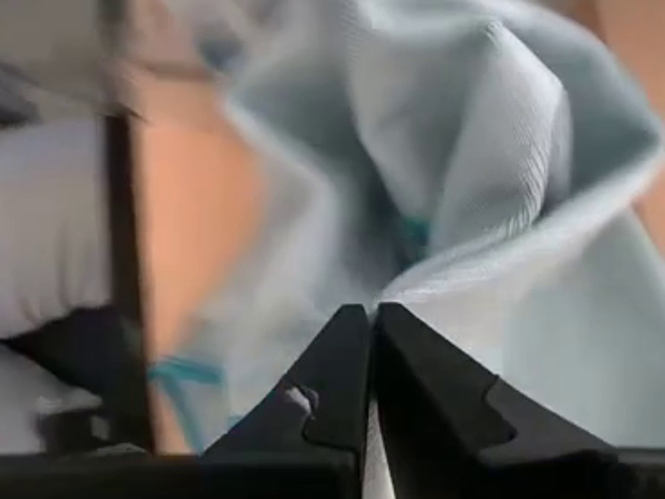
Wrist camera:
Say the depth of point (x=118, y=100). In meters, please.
approximately 0.263 m
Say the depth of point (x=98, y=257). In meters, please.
approximately 0.541 m
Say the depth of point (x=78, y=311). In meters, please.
approximately 0.590 m
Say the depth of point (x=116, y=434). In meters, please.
approximately 0.224 m
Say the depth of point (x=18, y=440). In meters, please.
approximately 0.541 m
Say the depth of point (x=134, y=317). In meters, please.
approximately 0.246 m
